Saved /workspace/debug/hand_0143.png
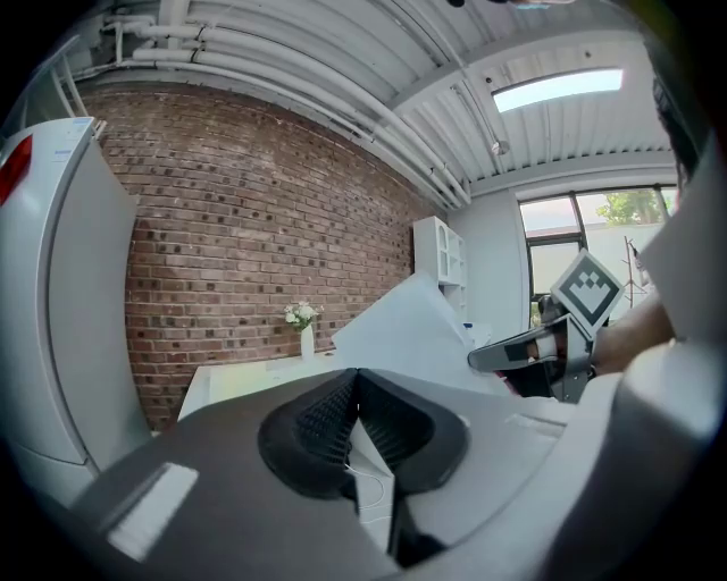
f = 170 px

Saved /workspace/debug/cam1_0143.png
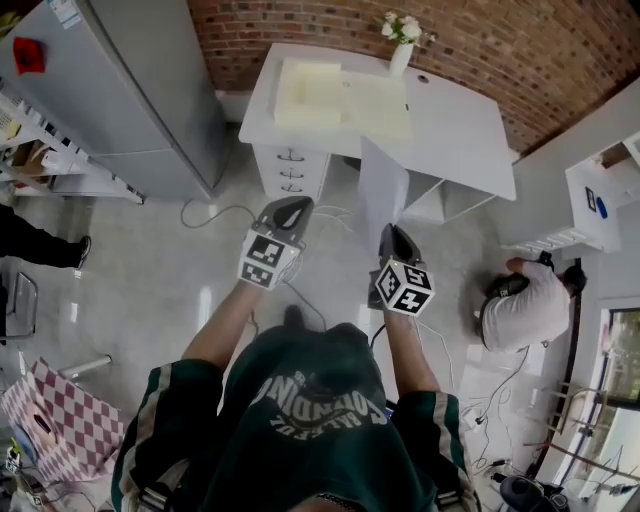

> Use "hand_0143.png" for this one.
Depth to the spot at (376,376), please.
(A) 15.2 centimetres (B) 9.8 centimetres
(B) 9.8 centimetres
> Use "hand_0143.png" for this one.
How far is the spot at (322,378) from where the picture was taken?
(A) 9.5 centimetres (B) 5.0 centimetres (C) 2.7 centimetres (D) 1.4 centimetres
(A) 9.5 centimetres
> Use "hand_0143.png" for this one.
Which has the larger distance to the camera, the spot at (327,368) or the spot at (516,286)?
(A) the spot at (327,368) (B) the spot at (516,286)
(B) the spot at (516,286)
